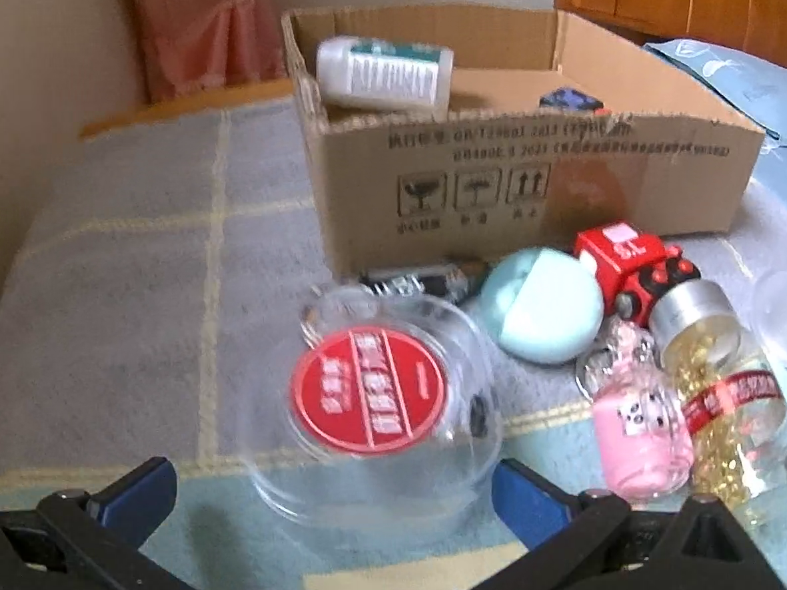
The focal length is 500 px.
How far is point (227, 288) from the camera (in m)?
0.225
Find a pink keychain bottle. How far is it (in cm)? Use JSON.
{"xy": [645, 443], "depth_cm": 13.9}
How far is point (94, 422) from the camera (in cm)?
17.9
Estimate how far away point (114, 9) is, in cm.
60.0
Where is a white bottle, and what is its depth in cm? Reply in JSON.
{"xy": [360, 74], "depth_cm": 27.2}
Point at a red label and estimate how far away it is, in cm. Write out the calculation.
Pixel: (367, 389)
Opposite edges: (292, 377), (444, 402)
Apparent size = √((444 - 292)² + (402 - 377)²) = 154 px
True size ≈ 4.4 cm
Depth = focal length · true size / apparent size = 500 · 4.4 / 154 = 14.3 cm
